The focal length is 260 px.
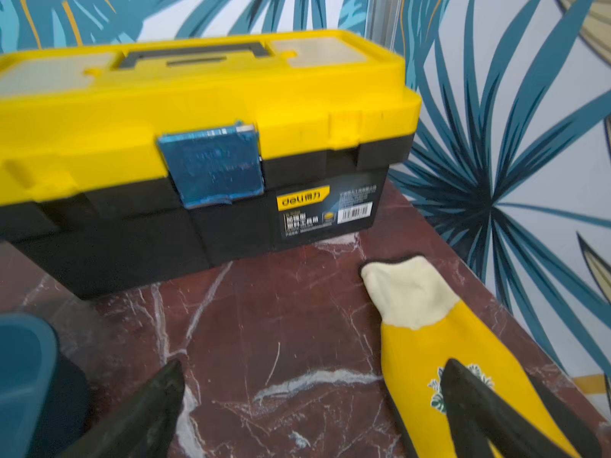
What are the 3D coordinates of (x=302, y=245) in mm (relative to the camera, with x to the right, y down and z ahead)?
(-3, 19, 316)

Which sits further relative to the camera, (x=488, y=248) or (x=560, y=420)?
(x=488, y=248)

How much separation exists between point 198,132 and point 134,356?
0.193 m

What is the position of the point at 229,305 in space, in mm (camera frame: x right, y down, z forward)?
(-78, 72, 267)

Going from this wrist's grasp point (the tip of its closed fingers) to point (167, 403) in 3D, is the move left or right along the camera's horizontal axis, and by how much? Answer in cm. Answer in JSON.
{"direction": "left", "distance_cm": 4.7}

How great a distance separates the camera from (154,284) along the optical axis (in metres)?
0.283

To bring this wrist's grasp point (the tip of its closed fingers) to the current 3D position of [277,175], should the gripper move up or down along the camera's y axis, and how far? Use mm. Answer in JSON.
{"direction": "up", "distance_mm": 91}

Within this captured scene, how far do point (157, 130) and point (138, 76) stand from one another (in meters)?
0.049

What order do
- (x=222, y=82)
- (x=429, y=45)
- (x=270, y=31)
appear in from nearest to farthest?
(x=222, y=82) < (x=429, y=45) < (x=270, y=31)

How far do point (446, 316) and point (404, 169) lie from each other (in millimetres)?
275

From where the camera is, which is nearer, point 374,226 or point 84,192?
point 84,192

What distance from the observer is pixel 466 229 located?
34.0 centimetres

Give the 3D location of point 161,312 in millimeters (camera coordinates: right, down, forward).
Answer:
(-144, 78, 261)

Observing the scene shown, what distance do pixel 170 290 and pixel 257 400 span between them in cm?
14.4

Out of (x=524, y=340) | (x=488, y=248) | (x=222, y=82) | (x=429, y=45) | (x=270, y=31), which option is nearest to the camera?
(x=222, y=82)

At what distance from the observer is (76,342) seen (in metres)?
0.243

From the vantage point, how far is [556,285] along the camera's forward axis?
9.82 inches

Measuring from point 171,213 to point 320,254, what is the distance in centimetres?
16.3

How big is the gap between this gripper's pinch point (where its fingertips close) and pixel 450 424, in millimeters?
51

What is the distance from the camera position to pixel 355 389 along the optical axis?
21.4 centimetres

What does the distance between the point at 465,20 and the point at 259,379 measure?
0.405 metres

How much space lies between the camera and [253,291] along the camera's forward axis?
10.87 inches

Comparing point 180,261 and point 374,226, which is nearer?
point 180,261

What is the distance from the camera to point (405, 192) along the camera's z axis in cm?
45.0

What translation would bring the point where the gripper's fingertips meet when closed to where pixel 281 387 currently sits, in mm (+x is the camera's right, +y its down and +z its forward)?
(-22, 73, 120)

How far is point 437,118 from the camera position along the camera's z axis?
345mm

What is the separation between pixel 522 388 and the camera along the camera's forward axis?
0.592ft
